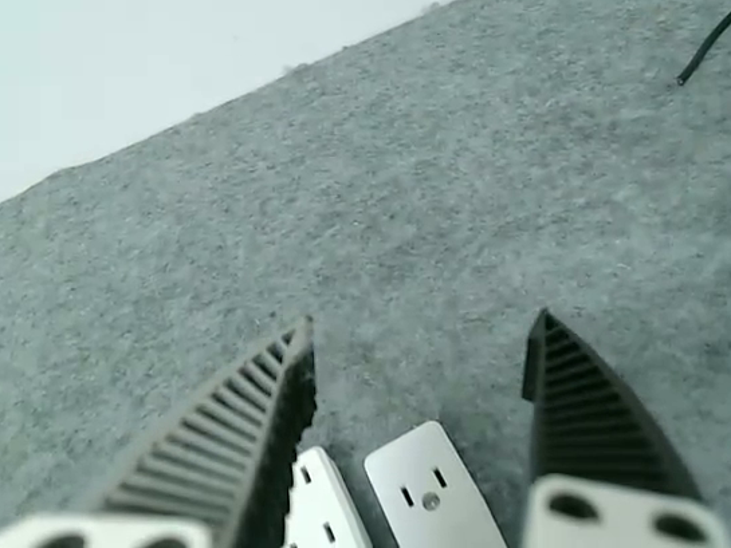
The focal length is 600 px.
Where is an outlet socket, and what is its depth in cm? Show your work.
Pixel: (417, 495)
Edge pixels: (389, 523), (473, 481)
Size in the image = sqrt((473 - 389)**2 + (523 - 481)**2) = 94 px
Physical size ~ 2.9 cm
Depth = focal length * physical size / size in the image = 600 * 2.9 / 94 = 18.5 cm
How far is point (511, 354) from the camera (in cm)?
24.0
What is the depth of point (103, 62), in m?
0.388
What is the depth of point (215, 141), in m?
0.399
